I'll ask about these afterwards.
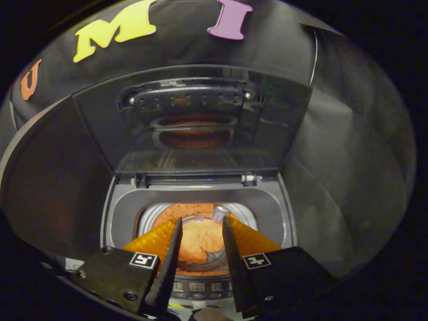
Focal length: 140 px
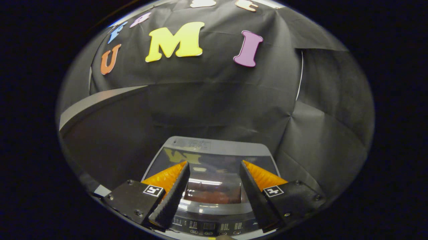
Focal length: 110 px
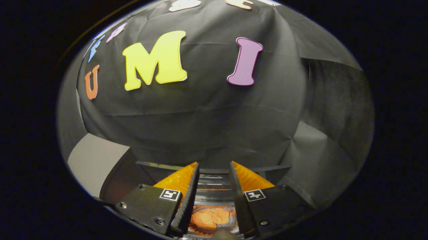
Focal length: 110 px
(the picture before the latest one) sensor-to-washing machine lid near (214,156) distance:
289 millimeters
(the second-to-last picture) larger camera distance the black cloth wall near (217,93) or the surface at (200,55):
the black cloth wall near (217,93)
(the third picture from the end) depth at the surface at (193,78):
143 millimeters
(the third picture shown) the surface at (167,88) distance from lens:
439 millimeters
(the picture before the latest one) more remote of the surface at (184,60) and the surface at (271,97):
the surface at (271,97)
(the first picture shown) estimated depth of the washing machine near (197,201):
303 millimeters
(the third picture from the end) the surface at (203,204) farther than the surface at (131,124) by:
134 millimeters
